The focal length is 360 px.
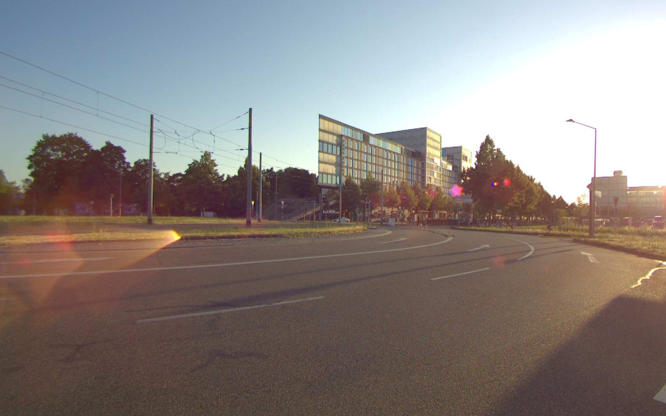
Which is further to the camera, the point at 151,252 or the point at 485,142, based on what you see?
the point at 485,142

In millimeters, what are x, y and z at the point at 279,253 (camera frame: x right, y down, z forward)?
(-1668, 1370, 11321)

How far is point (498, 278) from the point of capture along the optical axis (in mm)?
8123

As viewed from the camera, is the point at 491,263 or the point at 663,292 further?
the point at 491,263

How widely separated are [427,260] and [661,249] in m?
12.2

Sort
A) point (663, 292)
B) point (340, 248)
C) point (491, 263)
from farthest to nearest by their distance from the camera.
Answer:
1. point (340, 248)
2. point (491, 263)
3. point (663, 292)

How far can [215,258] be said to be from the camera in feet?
32.1

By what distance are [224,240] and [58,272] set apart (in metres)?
6.61

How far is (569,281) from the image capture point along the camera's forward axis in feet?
26.1

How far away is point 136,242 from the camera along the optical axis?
12.7 metres

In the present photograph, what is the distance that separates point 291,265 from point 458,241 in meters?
11.2

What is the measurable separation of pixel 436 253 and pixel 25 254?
12.1 metres

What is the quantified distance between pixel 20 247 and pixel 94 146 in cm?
7796

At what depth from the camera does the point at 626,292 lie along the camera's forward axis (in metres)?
7.09

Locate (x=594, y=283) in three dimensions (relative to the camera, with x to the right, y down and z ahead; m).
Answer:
(5.68, 1.57, 7.71)

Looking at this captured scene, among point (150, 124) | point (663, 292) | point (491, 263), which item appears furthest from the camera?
point (150, 124)

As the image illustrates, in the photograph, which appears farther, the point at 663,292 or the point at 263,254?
the point at 263,254

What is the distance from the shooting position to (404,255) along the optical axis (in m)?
11.5

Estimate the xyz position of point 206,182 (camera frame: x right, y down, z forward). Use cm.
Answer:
(-2462, -480, 7061)

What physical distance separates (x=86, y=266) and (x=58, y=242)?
16.8ft

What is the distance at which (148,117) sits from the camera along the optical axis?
29.2 metres

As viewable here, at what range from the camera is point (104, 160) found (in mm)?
76108

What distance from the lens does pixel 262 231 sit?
17.3 m
